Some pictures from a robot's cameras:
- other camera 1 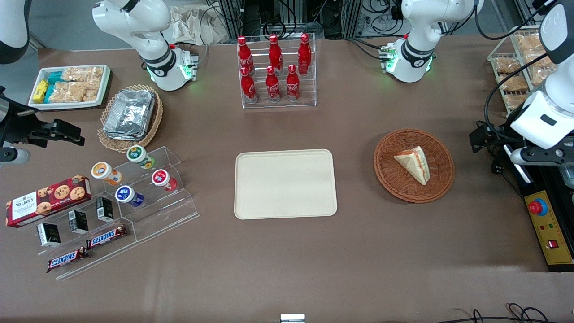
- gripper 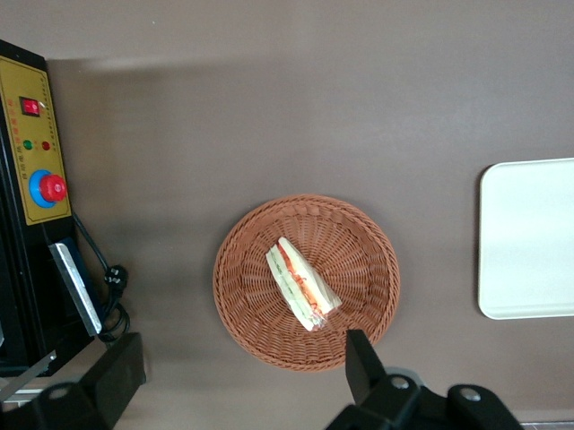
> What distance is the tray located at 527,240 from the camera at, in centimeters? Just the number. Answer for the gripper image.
57.4
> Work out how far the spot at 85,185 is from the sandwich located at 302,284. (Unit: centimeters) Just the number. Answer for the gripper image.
40.8
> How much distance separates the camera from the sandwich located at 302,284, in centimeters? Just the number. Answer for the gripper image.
50.9
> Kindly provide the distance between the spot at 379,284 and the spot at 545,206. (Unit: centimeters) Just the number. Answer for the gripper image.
29.9
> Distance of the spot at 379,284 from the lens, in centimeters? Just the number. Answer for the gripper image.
57.0
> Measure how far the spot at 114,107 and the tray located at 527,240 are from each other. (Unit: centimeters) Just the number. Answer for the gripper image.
72.0
